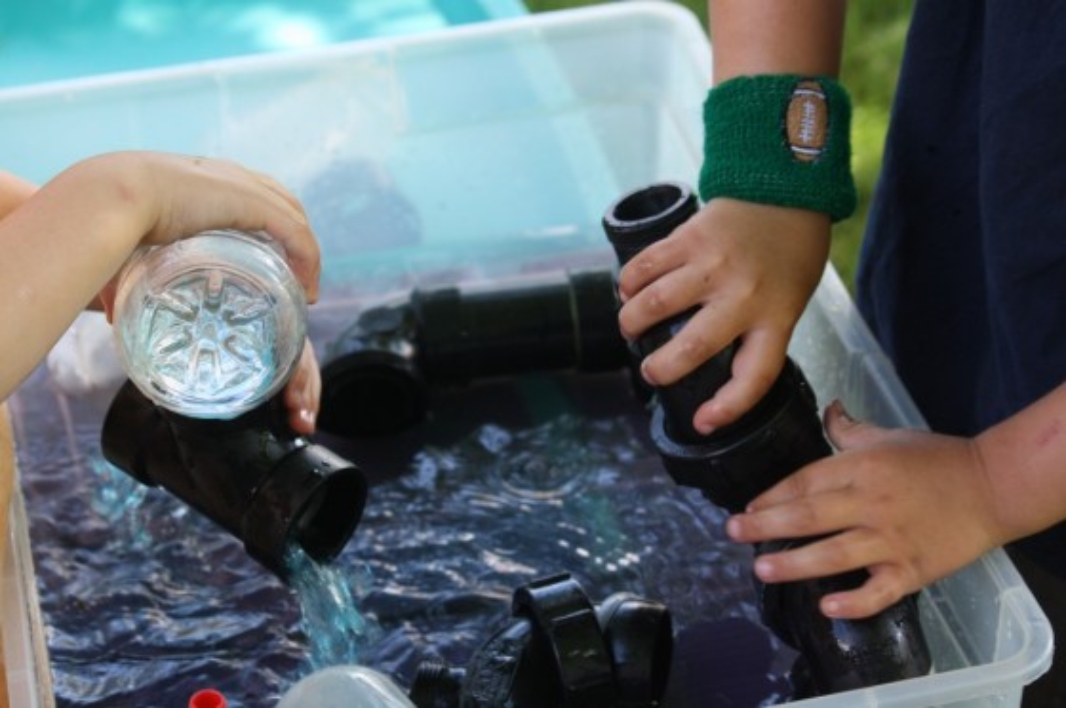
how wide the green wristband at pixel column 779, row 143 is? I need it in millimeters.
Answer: 57 millimeters, roughly.
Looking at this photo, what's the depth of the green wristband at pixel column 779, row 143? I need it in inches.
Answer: Its depth is about 32.9 inches.
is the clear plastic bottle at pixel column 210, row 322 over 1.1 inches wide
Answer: yes
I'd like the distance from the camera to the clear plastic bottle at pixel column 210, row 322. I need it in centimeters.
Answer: I'd estimate 80.5 centimeters.
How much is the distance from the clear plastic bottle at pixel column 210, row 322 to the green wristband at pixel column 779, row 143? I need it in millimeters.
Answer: My estimate is 219 millimeters.
